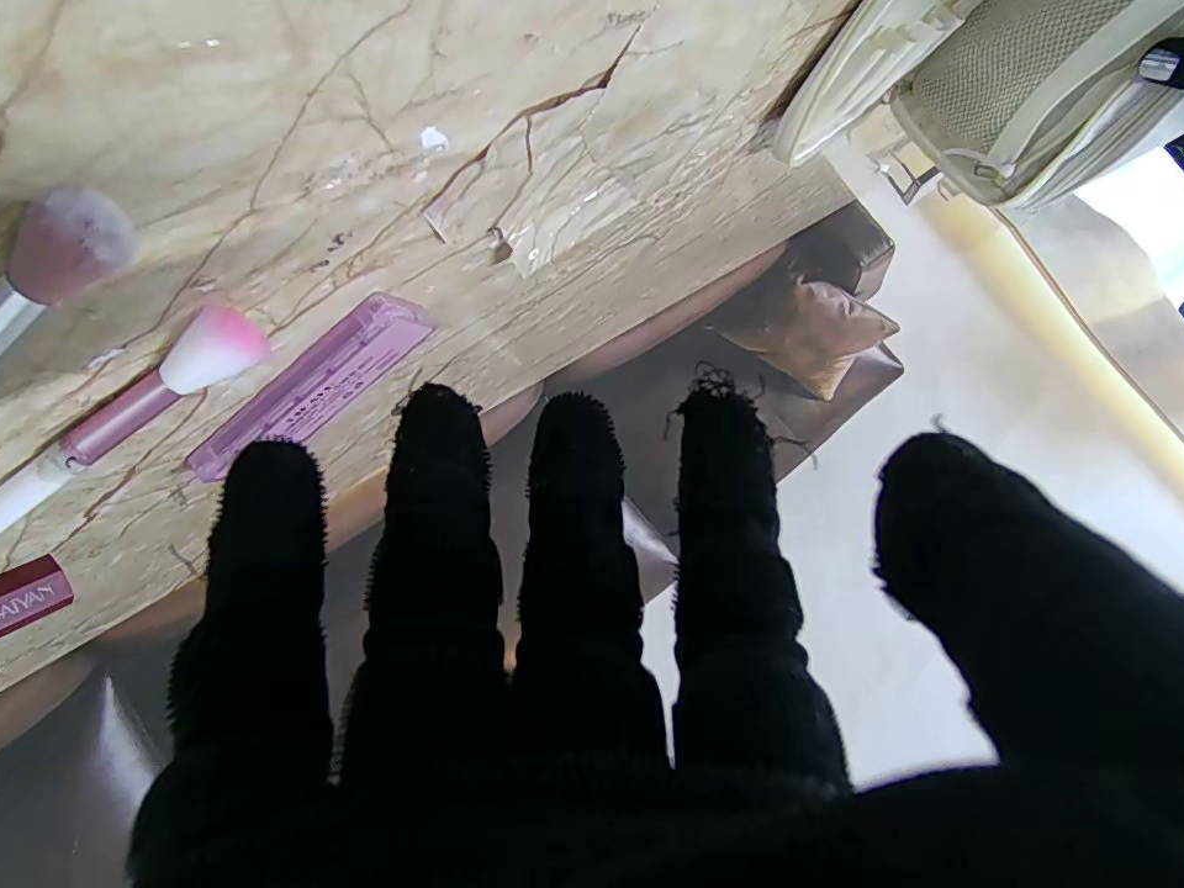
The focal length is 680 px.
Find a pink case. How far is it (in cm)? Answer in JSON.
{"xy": [384, 328], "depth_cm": 27.7}
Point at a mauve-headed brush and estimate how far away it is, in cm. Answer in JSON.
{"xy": [72, 250], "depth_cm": 13.9}
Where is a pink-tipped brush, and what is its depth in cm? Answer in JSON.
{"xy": [220, 347], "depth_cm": 21.0}
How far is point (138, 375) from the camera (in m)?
0.21
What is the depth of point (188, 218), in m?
0.17
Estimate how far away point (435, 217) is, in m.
0.25
